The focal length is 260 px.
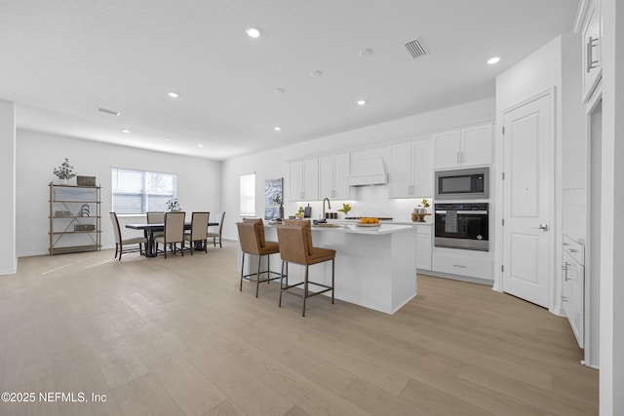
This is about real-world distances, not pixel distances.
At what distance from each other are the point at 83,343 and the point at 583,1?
5018 mm

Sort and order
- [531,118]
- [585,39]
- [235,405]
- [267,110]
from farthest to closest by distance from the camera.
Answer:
[267,110] > [531,118] > [585,39] > [235,405]

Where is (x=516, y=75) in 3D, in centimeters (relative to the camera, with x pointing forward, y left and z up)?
(324, -256, 166)

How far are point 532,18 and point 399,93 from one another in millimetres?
1718

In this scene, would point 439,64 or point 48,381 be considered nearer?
point 48,381

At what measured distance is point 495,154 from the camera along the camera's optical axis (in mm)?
3611

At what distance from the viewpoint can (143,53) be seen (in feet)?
9.58

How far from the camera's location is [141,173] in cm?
770

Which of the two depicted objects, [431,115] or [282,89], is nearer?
[282,89]

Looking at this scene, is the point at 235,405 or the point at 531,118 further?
the point at 531,118

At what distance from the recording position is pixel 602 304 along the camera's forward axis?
1093mm

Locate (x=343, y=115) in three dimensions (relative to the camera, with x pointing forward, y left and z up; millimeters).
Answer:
(5000, -612, 1788)

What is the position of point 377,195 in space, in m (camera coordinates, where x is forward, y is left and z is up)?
(5.38, -1.37, 0.26)

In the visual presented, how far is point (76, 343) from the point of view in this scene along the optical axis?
2.07m

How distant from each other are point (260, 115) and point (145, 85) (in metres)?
1.88

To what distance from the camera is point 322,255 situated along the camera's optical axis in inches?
110

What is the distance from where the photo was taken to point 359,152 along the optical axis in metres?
5.47

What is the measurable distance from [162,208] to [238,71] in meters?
6.24

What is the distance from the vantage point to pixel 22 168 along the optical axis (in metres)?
5.92

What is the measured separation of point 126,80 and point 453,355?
4.86 m

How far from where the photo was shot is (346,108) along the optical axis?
4.65 metres

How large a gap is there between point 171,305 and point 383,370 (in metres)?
2.37

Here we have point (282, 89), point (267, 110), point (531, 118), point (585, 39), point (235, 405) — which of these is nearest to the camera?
point (235, 405)
